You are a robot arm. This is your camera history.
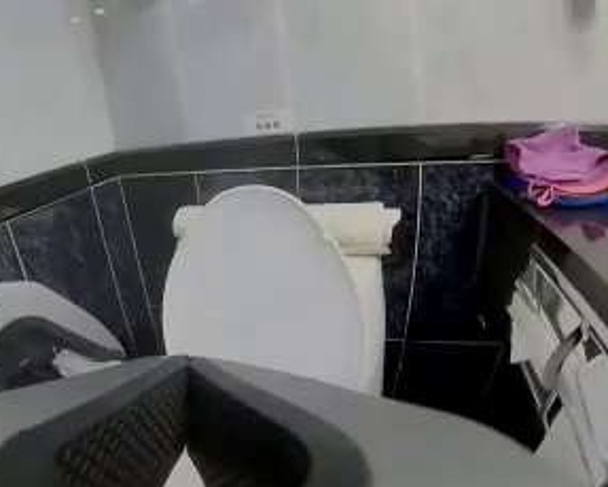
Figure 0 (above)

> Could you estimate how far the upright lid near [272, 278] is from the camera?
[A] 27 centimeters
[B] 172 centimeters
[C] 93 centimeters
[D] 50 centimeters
[D] 50 centimeters
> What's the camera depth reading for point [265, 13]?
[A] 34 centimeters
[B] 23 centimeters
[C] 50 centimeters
[C] 50 centimeters
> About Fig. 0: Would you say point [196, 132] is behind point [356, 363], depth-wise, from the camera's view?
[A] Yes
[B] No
[A] Yes
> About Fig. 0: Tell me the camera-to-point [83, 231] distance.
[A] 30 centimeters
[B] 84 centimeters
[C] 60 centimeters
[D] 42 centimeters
[C] 60 centimeters
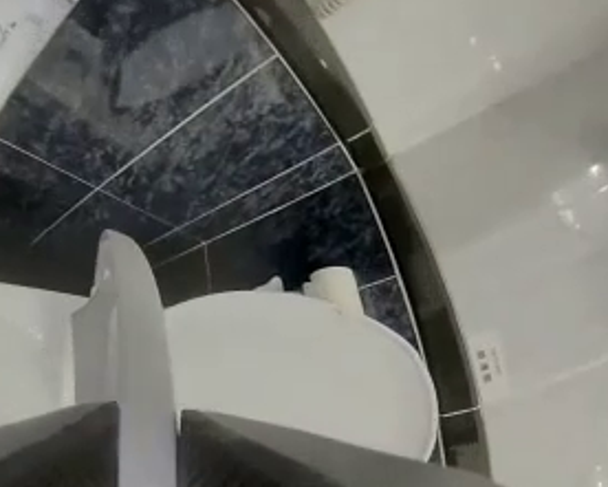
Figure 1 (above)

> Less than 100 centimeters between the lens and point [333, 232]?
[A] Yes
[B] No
[A] Yes
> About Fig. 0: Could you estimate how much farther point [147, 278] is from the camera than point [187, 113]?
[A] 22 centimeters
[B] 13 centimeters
[A] 22 centimeters
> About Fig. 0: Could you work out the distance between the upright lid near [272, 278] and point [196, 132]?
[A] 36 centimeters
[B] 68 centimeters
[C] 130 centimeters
[A] 36 centimeters
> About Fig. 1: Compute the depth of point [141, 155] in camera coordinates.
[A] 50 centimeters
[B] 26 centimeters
[A] 50 centimeters
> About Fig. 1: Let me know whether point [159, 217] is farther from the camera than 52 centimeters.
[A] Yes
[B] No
[A] Yes
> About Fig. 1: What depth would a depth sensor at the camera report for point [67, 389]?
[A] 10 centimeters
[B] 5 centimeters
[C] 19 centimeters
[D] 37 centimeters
[D] 37 centimeters
